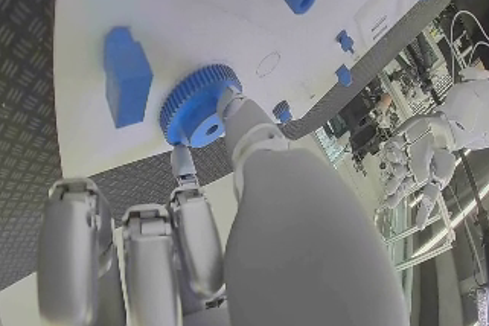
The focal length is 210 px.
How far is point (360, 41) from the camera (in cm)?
22.9
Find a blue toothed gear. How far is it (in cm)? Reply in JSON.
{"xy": [189, 115], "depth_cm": 12.4}
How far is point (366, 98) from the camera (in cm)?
166.1
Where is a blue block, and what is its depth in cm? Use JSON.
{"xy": [128, 70], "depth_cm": 6.0}
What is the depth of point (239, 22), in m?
0.101
